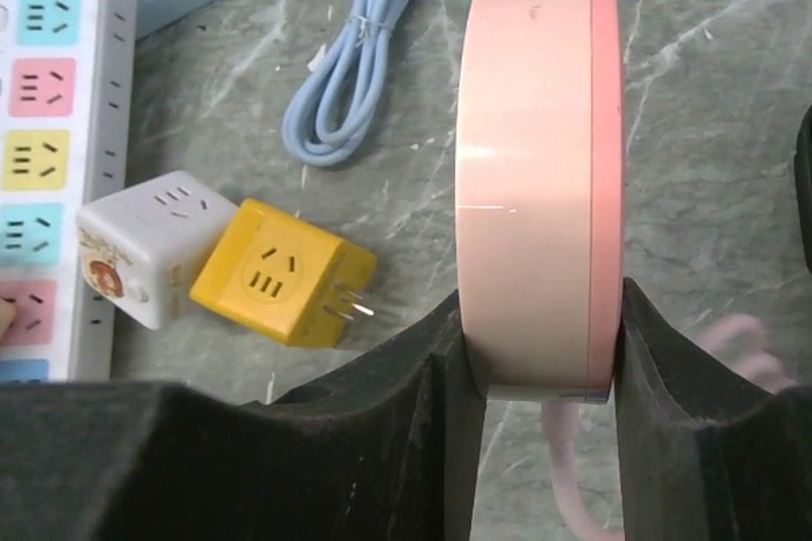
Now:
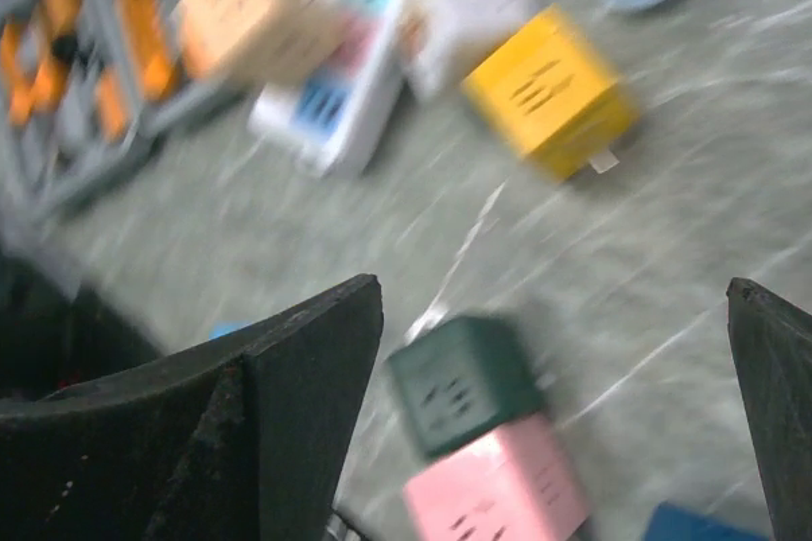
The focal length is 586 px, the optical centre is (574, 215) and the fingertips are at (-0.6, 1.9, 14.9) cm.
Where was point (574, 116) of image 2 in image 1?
[318, 283]
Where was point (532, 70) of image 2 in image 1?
[257, 259]
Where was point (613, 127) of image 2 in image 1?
[361, 271]
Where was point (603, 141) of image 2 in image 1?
[358, 287]
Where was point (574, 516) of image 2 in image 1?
out of view
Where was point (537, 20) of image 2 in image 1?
[241, 214]
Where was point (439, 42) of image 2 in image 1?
[141, 274]
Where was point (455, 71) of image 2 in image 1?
[173, 295]
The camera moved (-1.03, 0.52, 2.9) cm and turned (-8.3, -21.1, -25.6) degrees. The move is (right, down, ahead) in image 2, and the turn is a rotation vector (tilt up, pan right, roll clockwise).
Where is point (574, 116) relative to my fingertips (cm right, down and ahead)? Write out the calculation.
In image 1: (318, 283)
Lens distortion: small
With the camera's turn undone = (318, 283) rotated by (8.3, 21.1, 25.6) degrees = (556, 135)
Parallax in y = 135 − 116 = 19 px
Pixels from centre = 135 − 215 = -80 px
Depth = (focal length × move down − pixels from centre × move ahead) ÷ parallax = (586 × 0.52 − (-80) × 2.9) ÷ 19 = (304.72 − (-232)) ÷ 19 = 536.72 ÷ 19 = 28.2 cm
Right of the camera = (x − centre x) × depth ÷ focal length = (574 − 574) × 28.2 ÷ 586 = 0.0 cm
Down from the camera = (y − centre y) × depth ÷ focal length = (116 − 215) × 28.2 ÷ 586 = -4.8 cm
From the fingertips = (right, down, depth) − fingertips = (0.0, -4.8, 28.2) − (-0.6, 1.9, 14.9) = (0.6, -6.7, 13.3) cm
If I closed now, would that point be between the fingertips? no
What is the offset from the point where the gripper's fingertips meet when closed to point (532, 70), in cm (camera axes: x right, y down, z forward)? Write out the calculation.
In image 1: (257, 259)
Lens distortion: small
With the camera's turn undone = (257, 259) rotated by (8.3, 21.1, 25.6) degrees = (519, 93)
Parallax in y = 93 − 70 = 23 px
Pixels from centre = 93 − 215 = -122 px
Depth = (focal length × move down − pixels from centre × move ahead) ÷ parallax = (586 × 0.52 − (-122) × 2.9) ÷ 23 = (304.72 − (-353.8)) ÷ 23 = 658.52 ÷ 23 = 28.6 cm
Right of the camera = (x − centre x) × depth ÷ focal length = (532 − 574) × 28.6 ÷ 586 = -2.0 cm
Down from the camera = (y − centre y) × depth ÷ focal length = (70 − 215) × 28.6 ÷ 586 = -7.1 cm
From the fingertips = (right, down, depth) − fingertips = (-2.0, -7.1, 28.6) − (-0.6, 1.9, 14.9) = (-1.4, -9.0, 13.7) cm
If I closed now, would that point be between the fingertips? no
